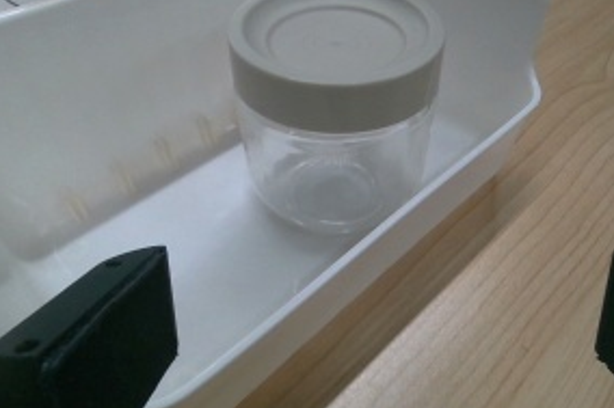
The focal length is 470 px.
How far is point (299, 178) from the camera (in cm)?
18.1
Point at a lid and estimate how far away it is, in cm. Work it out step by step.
Position in the image: (338, 44)
Opposite edges: (232, 58), (439, 58)
Size in pixels = 439 - 232 = 207 px
Actual size ≈ 7.0 cm
Distance from the camera = focal length · actual size / size in pixels = 470 · 7.0 / 207 = 15.9 cm
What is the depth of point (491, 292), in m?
0.206
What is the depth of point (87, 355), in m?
0.065
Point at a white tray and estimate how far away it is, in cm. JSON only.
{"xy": [68, 156], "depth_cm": 20.5}
